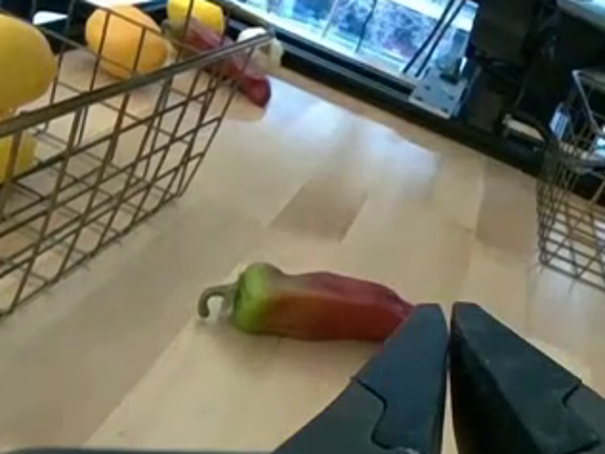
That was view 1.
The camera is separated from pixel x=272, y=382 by 12 inches.
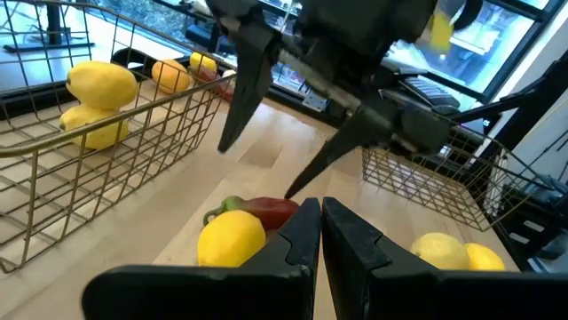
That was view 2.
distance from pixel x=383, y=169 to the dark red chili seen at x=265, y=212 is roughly 14 inches
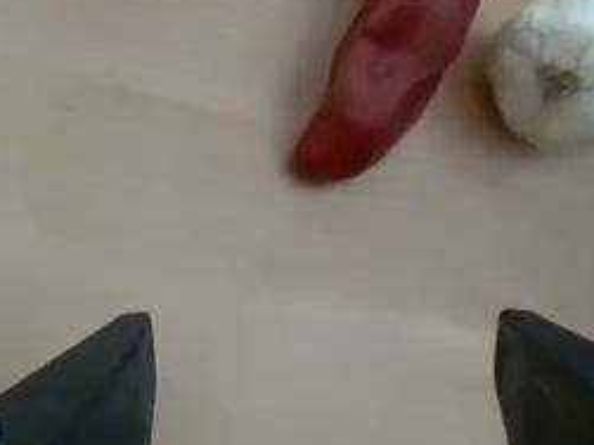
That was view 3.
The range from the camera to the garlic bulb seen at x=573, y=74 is 9 inches.
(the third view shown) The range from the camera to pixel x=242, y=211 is 9 inches.
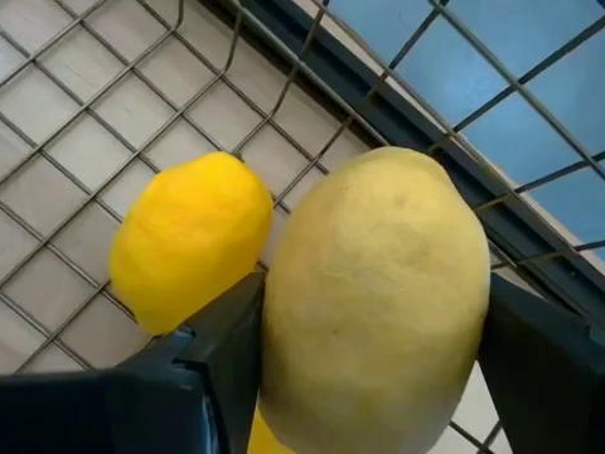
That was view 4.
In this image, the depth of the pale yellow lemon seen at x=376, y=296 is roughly 3 inches.
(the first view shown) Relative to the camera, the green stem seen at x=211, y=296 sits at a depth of 13 inches.
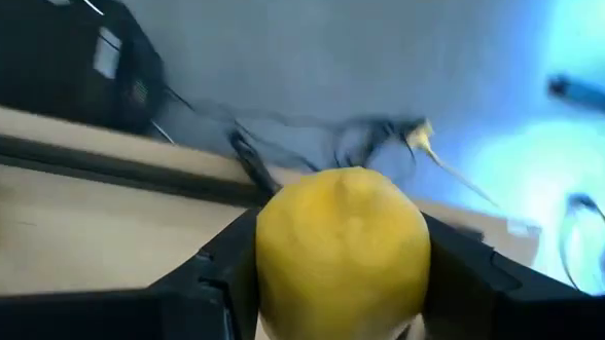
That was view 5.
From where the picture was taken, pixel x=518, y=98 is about 40 inches away.
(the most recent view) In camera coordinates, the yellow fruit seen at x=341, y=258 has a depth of 3 inches.
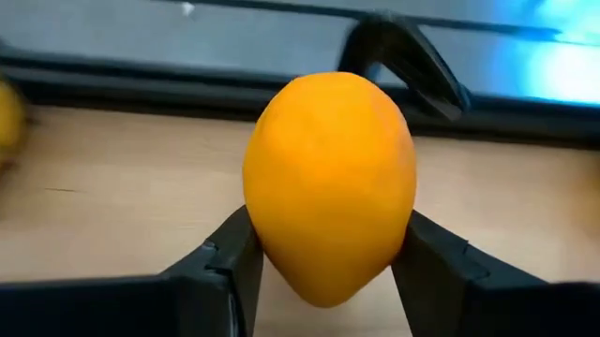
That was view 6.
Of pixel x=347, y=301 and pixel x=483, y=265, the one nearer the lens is pixel x=483, y=265.
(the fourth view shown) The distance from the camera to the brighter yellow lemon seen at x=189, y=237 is 5 inches.
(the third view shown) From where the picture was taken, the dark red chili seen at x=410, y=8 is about 9 inches away.
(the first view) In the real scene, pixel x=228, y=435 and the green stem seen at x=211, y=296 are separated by 3 inches, point to point.
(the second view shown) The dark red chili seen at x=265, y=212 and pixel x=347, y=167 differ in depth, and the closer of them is the dark red chili seen at x=265, y=212.
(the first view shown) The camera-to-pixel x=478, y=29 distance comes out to 25 inches.
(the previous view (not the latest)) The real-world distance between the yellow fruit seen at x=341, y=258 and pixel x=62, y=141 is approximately 11 inches.
